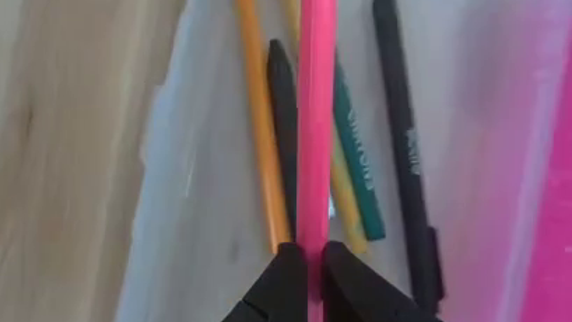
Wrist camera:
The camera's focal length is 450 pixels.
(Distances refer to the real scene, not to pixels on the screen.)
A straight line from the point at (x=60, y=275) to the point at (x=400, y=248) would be 5.2 in long.
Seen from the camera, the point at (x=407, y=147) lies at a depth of 7.2 in.
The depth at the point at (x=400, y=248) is 7.3 in.
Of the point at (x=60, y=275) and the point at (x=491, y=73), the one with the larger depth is the point at (x=491, y=73).
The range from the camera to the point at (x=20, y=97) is 6.4 in.
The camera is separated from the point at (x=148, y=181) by 6.7 in.
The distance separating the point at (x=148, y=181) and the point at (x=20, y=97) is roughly 2.2 in.
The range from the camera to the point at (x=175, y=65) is 6.9 in.
